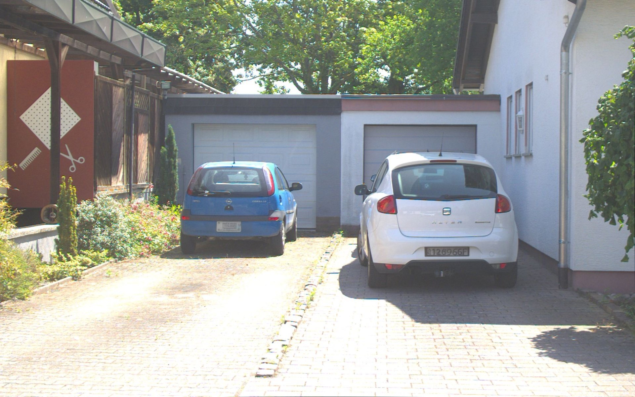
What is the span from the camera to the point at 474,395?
7.57 meters

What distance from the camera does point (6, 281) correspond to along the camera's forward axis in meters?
11.4

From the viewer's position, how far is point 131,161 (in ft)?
62.3

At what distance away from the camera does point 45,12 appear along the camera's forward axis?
1355cm

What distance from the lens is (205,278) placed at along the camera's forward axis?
14.5m

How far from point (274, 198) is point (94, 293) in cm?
486

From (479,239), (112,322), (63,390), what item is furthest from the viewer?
(479,239)

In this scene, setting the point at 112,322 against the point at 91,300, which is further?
the point at 91,300

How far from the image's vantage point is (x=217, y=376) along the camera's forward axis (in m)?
8.25

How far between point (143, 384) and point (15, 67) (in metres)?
10.4

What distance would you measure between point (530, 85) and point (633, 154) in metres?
8.85

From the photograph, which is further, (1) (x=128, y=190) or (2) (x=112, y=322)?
(1) (x=128, y=190)

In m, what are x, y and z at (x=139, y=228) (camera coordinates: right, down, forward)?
(-2.74, 0.52, 17.65)

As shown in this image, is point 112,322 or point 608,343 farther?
point 112,322

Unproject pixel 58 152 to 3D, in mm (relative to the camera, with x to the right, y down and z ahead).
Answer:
(-3954, -648, 17452)

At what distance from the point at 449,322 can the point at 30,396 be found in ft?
15.1

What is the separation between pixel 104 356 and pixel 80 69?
9.06 metres

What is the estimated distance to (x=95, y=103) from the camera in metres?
17.4

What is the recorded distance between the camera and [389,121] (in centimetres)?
2217

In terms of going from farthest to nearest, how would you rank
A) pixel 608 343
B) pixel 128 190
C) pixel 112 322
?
pixel 128 190, pixel 112 322, pixel 608 343

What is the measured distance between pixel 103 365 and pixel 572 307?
5459 mm

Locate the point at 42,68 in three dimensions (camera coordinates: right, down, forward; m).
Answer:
(-4.18, -1.91, 17.36)

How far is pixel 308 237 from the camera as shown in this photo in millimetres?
21325
